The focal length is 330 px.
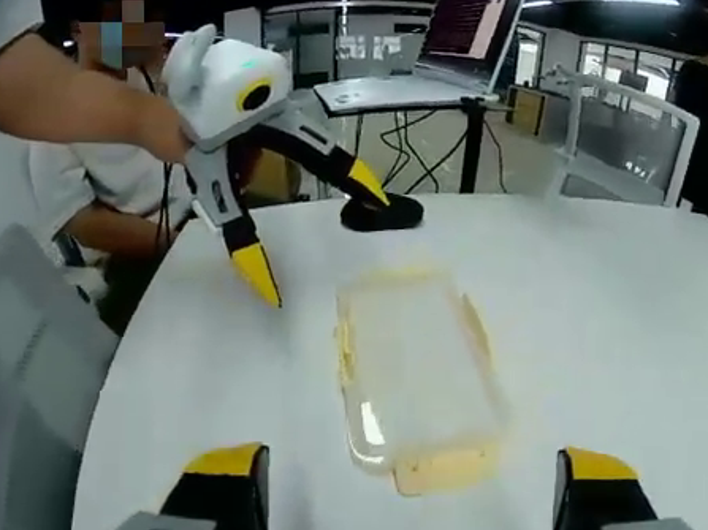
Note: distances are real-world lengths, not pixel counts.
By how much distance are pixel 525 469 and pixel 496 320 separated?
14.0cm

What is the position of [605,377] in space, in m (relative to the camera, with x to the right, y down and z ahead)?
(0.206, 0.092, 0.206)

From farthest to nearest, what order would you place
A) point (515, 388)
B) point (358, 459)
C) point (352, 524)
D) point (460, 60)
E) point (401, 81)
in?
point (401, 81), point (460, 60), point (515, 388), point (358, 459), point (352, 524)

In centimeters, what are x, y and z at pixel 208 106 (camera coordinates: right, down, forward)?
(-10.1, -10.6, 19.1)

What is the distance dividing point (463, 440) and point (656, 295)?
1.067ft

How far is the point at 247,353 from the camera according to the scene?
0.26 m

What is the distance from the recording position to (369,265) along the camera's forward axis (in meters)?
0.35

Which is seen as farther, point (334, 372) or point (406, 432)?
point (334, 372)

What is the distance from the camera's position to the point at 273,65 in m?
0.19

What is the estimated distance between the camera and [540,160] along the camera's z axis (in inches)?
121.35

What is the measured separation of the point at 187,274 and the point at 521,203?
48.5 cm

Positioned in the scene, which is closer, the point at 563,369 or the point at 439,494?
the point at 439,494

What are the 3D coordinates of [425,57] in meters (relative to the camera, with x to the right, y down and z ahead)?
(0.140, -0.473, 0.636)

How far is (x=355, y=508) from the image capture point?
0.511ft

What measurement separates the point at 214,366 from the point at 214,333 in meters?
0.04

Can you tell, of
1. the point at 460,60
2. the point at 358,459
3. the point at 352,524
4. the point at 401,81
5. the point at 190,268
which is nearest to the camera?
the point at 352,524

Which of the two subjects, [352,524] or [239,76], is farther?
[239,76]

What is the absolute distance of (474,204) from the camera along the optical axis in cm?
46.5

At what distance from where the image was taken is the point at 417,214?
0.41 m

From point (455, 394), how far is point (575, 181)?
1110 mm

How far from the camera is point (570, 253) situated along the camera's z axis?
0.36 m

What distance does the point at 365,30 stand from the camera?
15.141 feet

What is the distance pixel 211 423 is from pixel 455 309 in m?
0.23
